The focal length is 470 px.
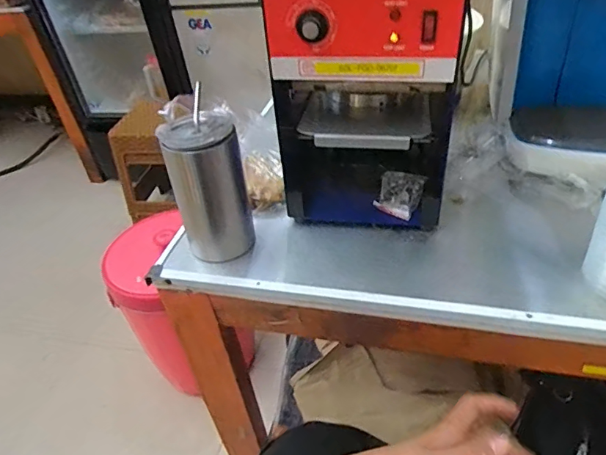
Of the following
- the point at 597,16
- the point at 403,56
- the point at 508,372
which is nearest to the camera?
the point at 403,56

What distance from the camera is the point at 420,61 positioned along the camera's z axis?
480 mm

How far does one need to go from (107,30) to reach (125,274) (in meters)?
1.466

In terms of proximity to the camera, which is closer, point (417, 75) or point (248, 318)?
point (417, 75)

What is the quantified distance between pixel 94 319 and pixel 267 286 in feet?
3.224

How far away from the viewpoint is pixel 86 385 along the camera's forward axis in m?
1.431

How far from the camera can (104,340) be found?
54.52 inches

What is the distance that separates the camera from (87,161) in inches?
95.74

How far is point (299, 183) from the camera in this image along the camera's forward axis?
63.6 cm

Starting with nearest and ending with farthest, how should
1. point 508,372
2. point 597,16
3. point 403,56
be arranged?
point 403,56
point 597,16
point 508,372

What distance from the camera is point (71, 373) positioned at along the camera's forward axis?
141.5 centimetres

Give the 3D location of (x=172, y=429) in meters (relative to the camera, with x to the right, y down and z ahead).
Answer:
(-0.411, 0.636, 1.513)

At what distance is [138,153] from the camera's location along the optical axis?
224.5cm

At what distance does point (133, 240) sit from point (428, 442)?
1140mm

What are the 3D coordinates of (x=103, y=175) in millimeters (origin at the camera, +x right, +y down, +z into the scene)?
(-1049, -273, 2531)

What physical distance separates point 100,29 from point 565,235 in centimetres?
220.8

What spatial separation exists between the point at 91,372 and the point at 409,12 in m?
1.360

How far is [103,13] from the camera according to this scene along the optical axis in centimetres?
213.2

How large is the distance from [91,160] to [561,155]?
2.330 meters

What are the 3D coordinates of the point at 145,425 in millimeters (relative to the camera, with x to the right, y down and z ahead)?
(-486, 612, 1491)

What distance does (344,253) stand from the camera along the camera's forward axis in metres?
0.612

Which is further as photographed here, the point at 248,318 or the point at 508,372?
the point at 508,372
